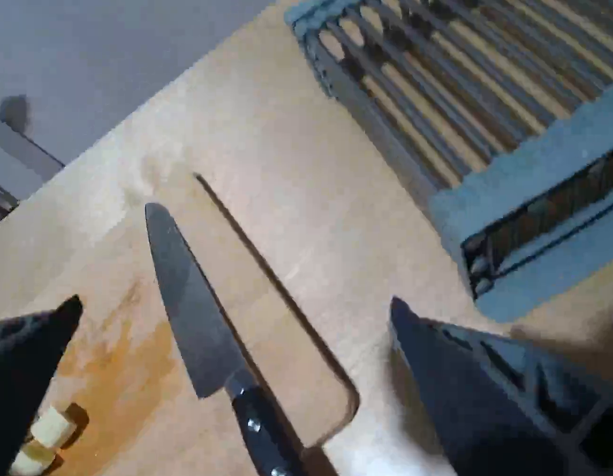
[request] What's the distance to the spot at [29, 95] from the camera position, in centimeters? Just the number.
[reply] 145.3
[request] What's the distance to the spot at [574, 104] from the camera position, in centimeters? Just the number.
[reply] 28.7
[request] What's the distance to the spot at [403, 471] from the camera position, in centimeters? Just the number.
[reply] 26.3
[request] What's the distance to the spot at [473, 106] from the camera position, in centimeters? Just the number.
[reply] 33.7
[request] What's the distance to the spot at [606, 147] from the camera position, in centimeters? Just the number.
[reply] 20.2
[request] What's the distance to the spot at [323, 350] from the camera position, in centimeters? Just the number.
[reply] 30.9
